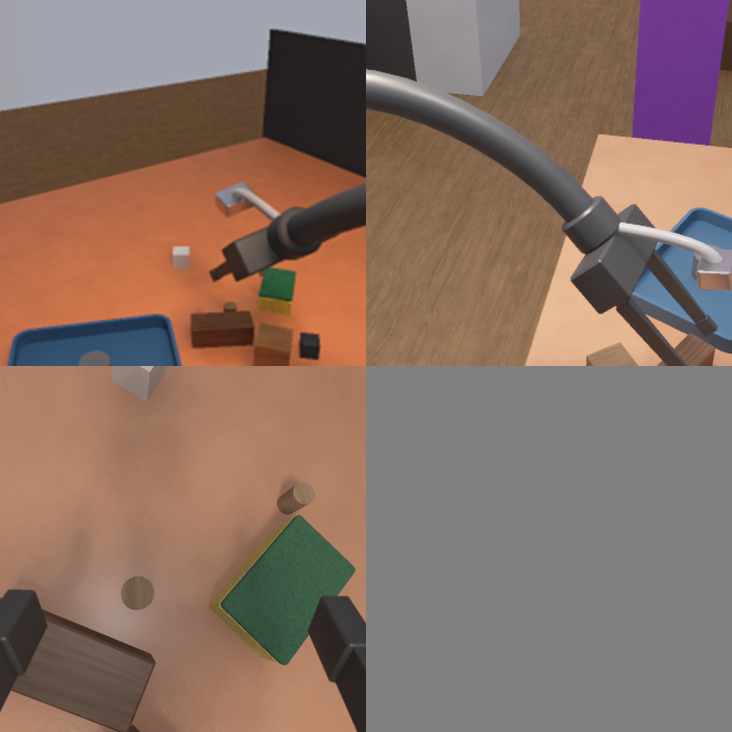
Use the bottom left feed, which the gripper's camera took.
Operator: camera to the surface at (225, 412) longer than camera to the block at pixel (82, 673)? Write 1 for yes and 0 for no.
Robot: 1
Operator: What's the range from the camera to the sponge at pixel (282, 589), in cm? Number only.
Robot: 19.8
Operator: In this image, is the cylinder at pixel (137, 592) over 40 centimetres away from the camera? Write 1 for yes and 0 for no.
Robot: 0
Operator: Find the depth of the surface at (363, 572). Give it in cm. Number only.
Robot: 25.3
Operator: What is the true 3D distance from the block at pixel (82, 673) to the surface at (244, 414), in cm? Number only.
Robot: 23.8
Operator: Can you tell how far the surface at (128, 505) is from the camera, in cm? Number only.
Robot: 22.6
